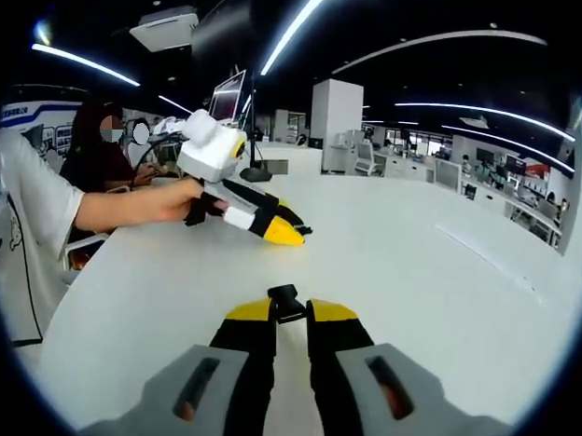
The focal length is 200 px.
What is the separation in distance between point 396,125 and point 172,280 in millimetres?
6594

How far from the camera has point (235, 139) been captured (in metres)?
0.21

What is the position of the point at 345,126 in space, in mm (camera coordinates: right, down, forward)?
(1388, -2344, 4489)

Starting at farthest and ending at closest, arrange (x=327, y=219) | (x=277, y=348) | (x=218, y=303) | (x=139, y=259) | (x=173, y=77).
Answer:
(x=173, y=77)
(x=327, y=219)
(x=139, y=259)
(x=218, y=303)
(x=277, y=348)

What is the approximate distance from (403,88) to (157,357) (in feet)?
18.65

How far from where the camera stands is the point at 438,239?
0.26 meters

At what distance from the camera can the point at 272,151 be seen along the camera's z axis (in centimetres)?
199.8

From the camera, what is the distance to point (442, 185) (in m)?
1.79

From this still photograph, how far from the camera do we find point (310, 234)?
0.890 feet

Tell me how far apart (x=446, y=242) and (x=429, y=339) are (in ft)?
0.71

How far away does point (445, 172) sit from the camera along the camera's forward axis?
1.71 metres

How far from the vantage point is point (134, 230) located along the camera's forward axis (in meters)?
0.24

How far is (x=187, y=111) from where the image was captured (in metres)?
4.74

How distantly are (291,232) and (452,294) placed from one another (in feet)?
0.68

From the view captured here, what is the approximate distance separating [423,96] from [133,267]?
19.280 feet

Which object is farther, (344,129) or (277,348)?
(344,129)

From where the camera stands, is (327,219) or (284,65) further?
(284,65)

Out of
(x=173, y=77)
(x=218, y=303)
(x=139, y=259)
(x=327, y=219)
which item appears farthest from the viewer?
(x=173, y=77)

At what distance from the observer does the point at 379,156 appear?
3.09 meters

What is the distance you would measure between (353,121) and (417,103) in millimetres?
1938

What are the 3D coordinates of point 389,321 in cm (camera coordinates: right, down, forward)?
(8.1, 8.6, 13.1)

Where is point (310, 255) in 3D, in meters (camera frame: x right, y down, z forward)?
(0.022, 0.043, 0.222)

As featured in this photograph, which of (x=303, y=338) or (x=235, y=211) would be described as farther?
(x=235, y=211)
